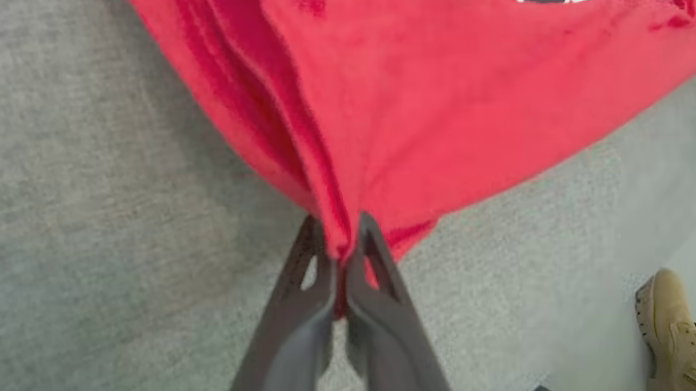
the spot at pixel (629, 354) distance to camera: 0.88 m.
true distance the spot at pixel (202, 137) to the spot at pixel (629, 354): 0.97 m.
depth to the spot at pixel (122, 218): 0.11 m.
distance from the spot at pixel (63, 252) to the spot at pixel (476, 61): 0.14 m.
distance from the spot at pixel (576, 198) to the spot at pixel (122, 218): 0.19 m.
